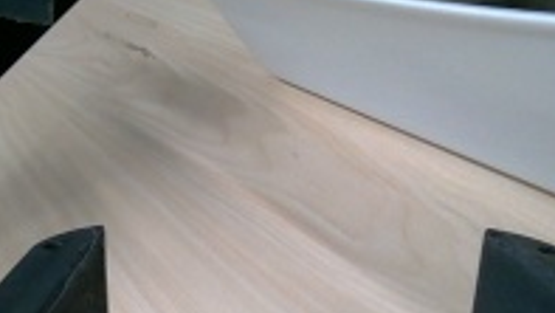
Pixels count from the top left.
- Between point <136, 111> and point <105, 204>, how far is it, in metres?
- 0.079 m or so.
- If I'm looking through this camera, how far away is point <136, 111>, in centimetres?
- About 40.9 cm.
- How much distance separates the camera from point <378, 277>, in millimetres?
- 235 mm, roughly.
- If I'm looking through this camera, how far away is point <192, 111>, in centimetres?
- Maybe 37.5 cm.
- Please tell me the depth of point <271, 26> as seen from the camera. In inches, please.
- Its depth is about 10.6 in.
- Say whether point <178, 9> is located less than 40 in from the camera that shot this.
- Yep.
